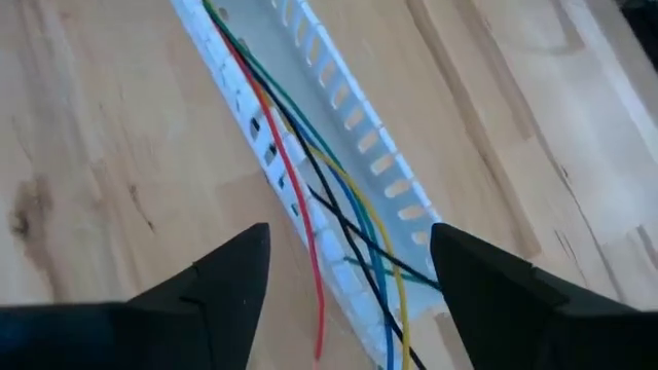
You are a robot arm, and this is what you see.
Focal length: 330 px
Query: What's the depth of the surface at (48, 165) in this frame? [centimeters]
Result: 15.1 centimetres.
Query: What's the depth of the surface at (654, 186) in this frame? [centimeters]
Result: 23.0 centimetres.
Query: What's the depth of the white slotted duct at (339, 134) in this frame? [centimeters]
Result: 18.1 centimetres.
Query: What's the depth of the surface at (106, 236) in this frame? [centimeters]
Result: 15.1 centimetres.
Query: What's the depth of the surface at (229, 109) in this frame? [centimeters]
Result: 17.6 centimetres.
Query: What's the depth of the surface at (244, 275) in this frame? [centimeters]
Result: 7.3 centimetres.
